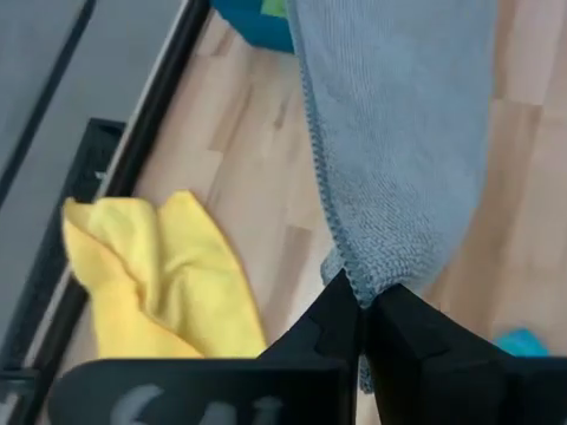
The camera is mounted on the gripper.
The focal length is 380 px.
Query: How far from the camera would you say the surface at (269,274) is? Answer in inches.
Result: around 15.2 in
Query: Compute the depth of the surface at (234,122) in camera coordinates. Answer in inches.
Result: around 17.5 in
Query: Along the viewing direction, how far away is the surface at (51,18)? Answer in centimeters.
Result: around 194.6 cm
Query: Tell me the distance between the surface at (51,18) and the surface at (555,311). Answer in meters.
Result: around 2.351 m
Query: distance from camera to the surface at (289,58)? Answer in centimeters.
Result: around 44.5 cm
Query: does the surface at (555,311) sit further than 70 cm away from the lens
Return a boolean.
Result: false
